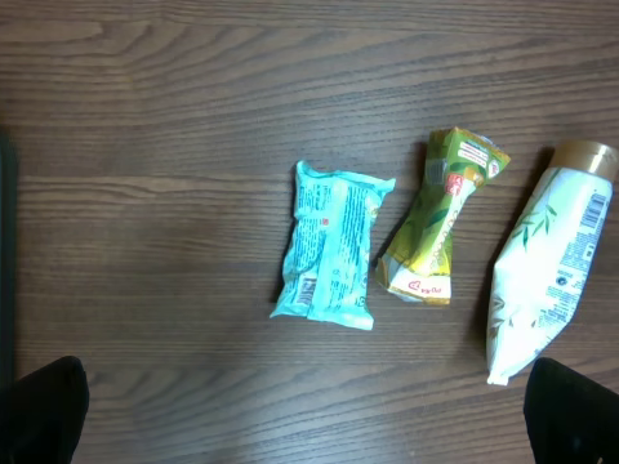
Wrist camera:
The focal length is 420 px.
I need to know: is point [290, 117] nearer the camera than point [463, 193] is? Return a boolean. false
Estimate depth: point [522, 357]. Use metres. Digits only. 0.330
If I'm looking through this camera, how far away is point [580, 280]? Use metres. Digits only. 0.339
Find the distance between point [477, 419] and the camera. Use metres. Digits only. 0.378
